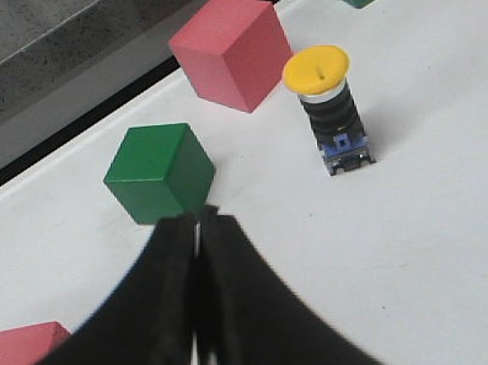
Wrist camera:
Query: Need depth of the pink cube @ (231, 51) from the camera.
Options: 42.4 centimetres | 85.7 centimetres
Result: 42.4 centimetres
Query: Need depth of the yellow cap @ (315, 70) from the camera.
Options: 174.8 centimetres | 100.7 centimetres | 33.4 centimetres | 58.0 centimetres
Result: 33.4 centimetres
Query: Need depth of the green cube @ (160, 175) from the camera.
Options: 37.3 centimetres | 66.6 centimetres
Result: 37.3 centimetres
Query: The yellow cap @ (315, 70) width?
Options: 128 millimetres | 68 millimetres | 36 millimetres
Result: 36 millimetres
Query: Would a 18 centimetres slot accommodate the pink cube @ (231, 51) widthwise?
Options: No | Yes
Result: Yes
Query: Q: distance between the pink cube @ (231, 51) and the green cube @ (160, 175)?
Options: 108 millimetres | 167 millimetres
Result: 108 millimetres
